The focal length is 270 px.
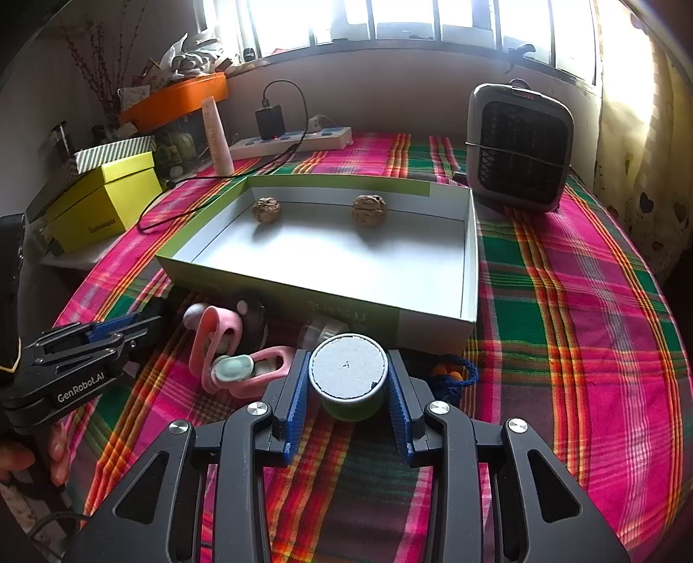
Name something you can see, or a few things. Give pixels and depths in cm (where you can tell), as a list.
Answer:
- dark blue cord (449,393)
- short round canister (348,381): 10.4 cm

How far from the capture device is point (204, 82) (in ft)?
1.251

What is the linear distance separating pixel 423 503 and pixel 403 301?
0.121 meters

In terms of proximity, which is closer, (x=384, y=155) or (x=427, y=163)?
(x=427, y=163)

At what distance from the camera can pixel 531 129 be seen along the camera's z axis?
0.564ft

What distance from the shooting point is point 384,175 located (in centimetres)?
30.4

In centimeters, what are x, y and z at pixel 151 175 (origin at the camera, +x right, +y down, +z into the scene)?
(-37.8, -22.6, 38.5)

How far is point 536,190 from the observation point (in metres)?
0.208

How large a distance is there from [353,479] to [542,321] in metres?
0.153

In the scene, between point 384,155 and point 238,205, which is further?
point 384,155

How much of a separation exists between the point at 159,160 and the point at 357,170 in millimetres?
502

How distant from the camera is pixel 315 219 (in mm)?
248

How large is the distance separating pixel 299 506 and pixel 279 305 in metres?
0.113

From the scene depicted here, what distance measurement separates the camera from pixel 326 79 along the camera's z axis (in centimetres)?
45.2

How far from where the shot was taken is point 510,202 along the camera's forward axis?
0.234m

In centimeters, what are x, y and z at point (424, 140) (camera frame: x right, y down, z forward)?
(15.0, -27.9, 42.5)

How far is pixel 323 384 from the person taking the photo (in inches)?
4.12

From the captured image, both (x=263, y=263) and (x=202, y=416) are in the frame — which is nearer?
(x=202, y=416)
